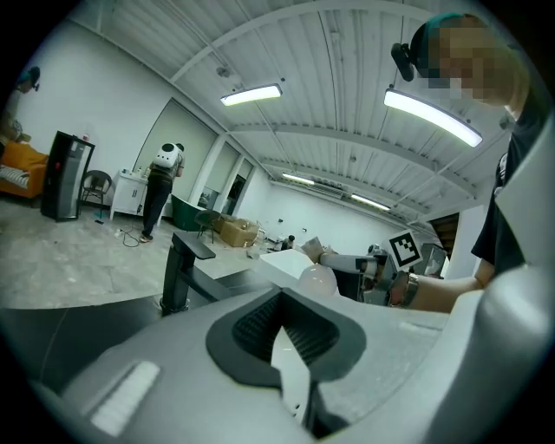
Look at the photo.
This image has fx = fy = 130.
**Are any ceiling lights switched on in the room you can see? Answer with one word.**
Yes

**Okay, point x=249, y=140 versus point x=175, y=307: which one's closer to the camera?**
point x=175, y=307

**For this photo, is the spot located at x=317, y=280 or point x=386, y=146 closer to the camera?**
spot located at x=317, y=280

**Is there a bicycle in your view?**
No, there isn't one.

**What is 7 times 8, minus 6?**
It's 50.

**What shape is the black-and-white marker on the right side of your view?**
It is square.

